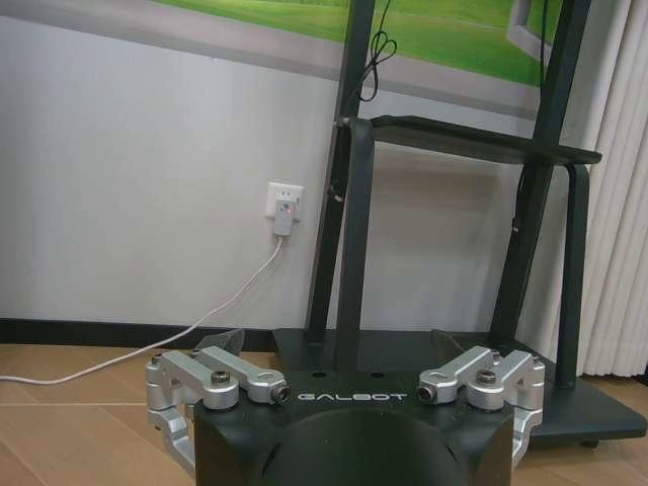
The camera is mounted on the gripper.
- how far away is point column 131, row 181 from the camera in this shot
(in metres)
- approximately 0.878 m
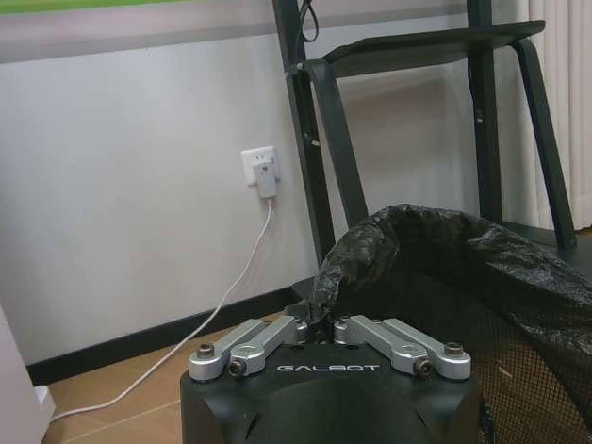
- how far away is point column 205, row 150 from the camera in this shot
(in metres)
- approximately 0.876 m
